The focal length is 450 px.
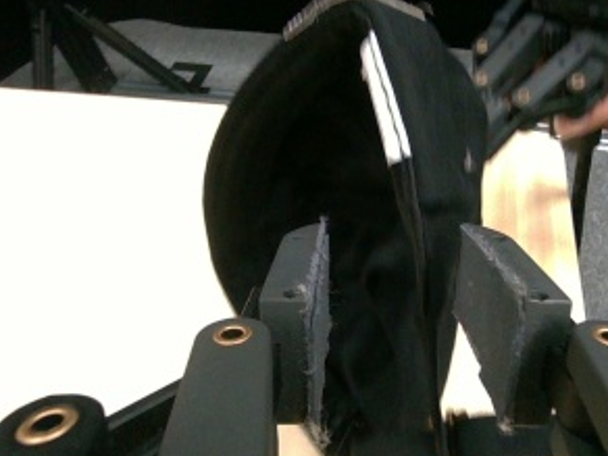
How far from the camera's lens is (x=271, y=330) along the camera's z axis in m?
0.07

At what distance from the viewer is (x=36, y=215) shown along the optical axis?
40.5 centimetres

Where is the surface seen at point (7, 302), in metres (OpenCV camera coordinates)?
(-0.214, 0.055, 0.353)

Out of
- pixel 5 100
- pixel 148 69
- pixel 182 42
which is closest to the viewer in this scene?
pixel 5 100

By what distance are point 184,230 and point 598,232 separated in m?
1.11

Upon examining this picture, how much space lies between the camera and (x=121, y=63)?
173.0 centimetres

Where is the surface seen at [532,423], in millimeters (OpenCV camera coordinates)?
(40, 35, 75)

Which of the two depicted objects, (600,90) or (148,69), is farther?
(148,69)

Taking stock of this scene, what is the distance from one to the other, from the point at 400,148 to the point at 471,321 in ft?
0.16

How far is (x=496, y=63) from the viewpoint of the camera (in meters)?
0.21

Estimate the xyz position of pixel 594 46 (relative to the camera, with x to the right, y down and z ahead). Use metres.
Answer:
(0.127, -0.080, 0.185)

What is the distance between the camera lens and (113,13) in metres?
1.54

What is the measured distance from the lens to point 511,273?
0.250 ft

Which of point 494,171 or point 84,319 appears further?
point 494,171

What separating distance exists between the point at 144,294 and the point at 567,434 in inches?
12.51

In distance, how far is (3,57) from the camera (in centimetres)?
127.6

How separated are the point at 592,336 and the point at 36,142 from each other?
50.3 centimetres

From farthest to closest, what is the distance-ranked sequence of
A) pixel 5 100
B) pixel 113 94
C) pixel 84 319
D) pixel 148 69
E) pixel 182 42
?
1. pixel 182 42
2. pixel 113 94
3. pixel 148 69
4. pixel 5 100
5. pixel 84 319

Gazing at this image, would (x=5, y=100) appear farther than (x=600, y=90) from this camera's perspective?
Yes

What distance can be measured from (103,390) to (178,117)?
10.36 inches

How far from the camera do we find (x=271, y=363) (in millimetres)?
64

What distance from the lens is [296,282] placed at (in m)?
0.08

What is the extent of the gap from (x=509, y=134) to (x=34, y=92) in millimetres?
493
